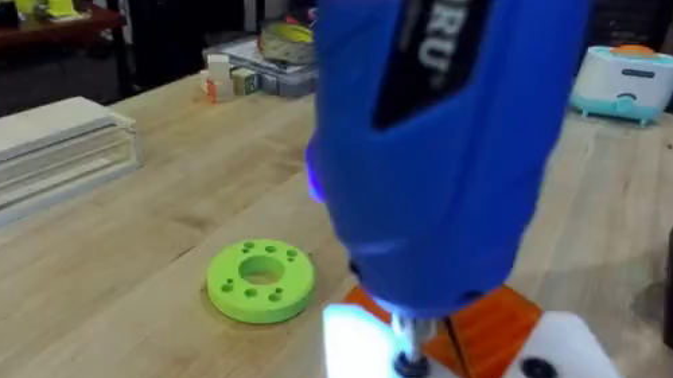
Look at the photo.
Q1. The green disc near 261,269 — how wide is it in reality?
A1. About 0.086 m.

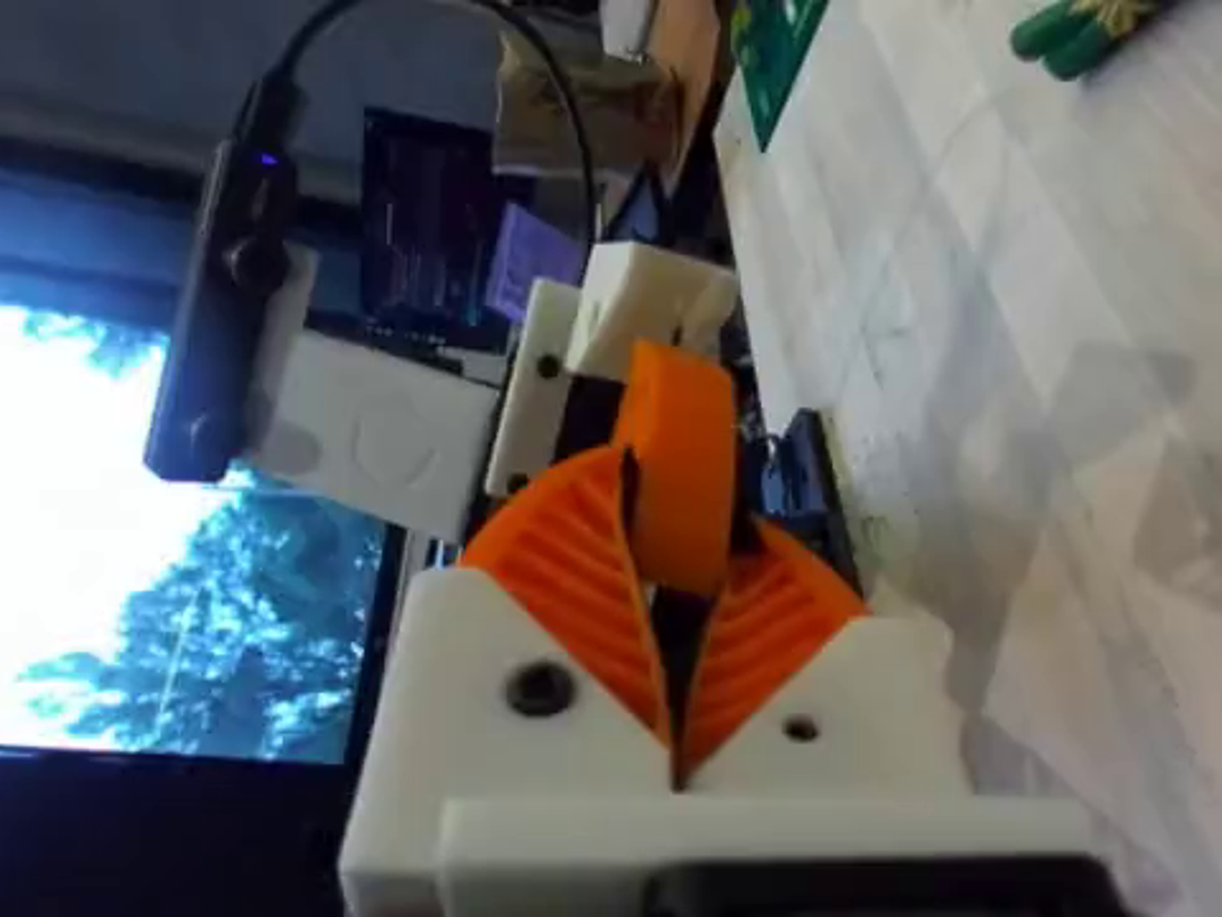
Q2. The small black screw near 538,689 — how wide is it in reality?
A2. About 0.011 m.

